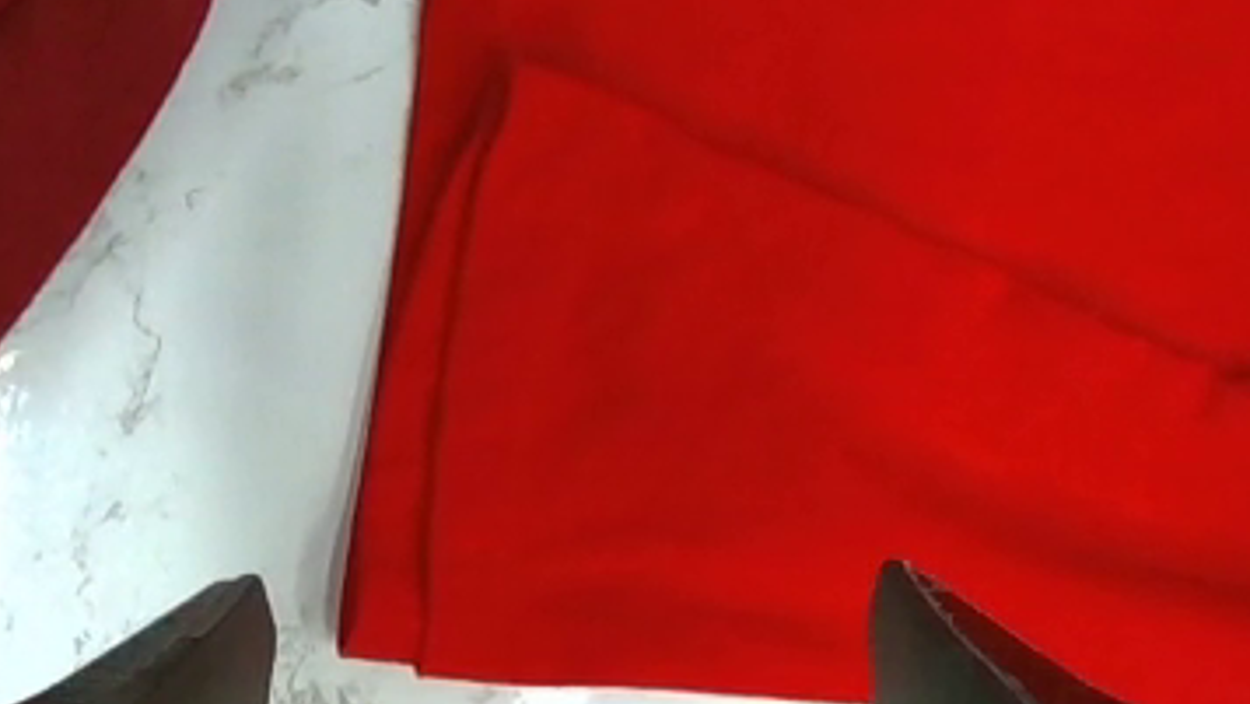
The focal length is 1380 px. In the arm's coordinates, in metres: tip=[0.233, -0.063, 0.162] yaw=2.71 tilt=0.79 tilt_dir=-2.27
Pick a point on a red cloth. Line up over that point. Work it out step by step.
Red cloth: at (1045, 120)
Where the gripper would land: (390, 444)
Gap right in the picture ~ 0.156 m
Gap up in the picture ~ 0.073 m
Picture right, in the arm's axes = (cos(yaw), sin(yaw)) = (cos(2.71), sin(2.71)) = (-0.908, 0.418)
Picture up, in the arm's axes = (-sin(yaw), cos(yaw)) = (-0.418, -0.908)
Move = gap right * picture right + gap up * picture up = 0.156 * (-0.908, 0.418) + 0.073 * (-0.418, -0.908) = (-0.172, -0.001) m
Goal = tip + move = (0.233, -0.063) + (-0.172, -0.001) = (0.061, -0.064) m
Length of the move = sqrt((-0.172)**2 + (-0.001)**2) = 0.172 m
Lined up before moving (within 0.02 m)? 0.172 >= 0.02, so no
